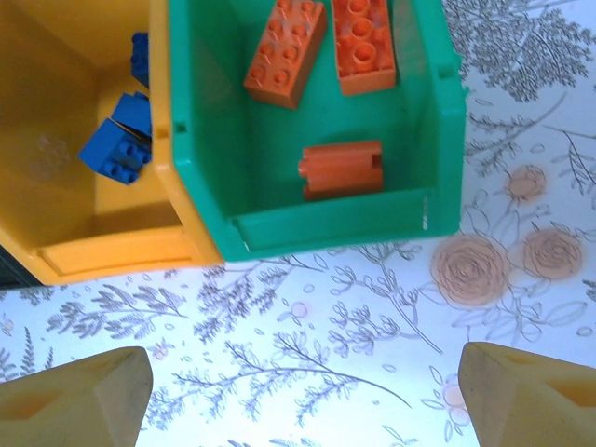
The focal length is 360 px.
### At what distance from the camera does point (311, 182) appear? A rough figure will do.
About 19 centimeters

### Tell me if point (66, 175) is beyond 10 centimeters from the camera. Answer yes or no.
Yes

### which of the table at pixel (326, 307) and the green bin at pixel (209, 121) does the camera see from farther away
The table

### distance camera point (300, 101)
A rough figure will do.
About 23 centimeters

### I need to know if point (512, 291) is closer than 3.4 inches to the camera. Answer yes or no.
No

